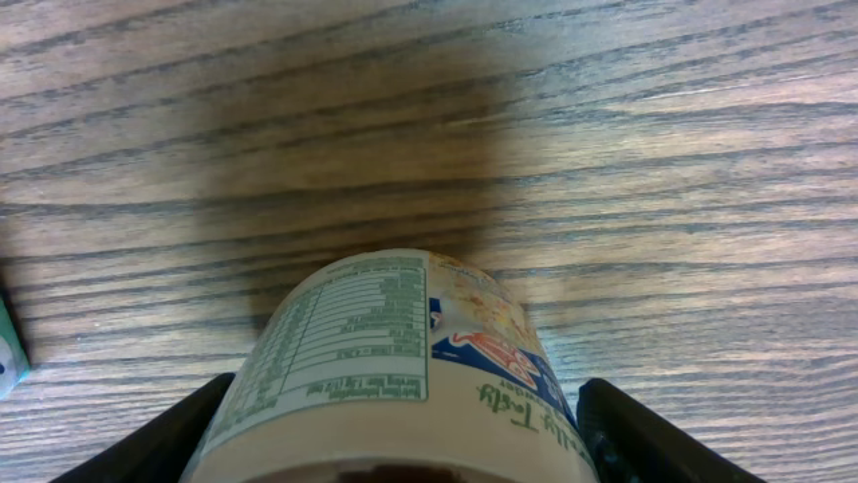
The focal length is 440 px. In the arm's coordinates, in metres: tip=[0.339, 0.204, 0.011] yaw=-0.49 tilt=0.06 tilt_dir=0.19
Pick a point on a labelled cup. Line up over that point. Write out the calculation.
Labelled cup: pixel (390, 337)
Spot straight below the gripper: (421, 352)
Gap right in the picture ≈ -0.007 m
Gap up in the picture ≈ 0.028 m
Picture right, in the arm's axes = (cos(yaw), sin(yaw)) = (cos(-0.49), sin(-0.49)) = (0.882, -0.471)
Picture up, in the arm's axes = (-sin(yaw), cos(yaw)) = (0.471, 0.882)
Move = gap right × picture right + gap up × picture up = -0.007 × (0.882, -0.471) + 0.028 × (0.471, 0.882) = (0.007, 0.028) m
New position = tip + move = (0.339, 0.204) + (0.007, 0.028) = (0.346, 0.232) m
Length of the move = √(0.007² + 0.028²) = 0.029 m
Lined up to begin with (within 0.02 m)? 0.029 ≥ 0.02, so no
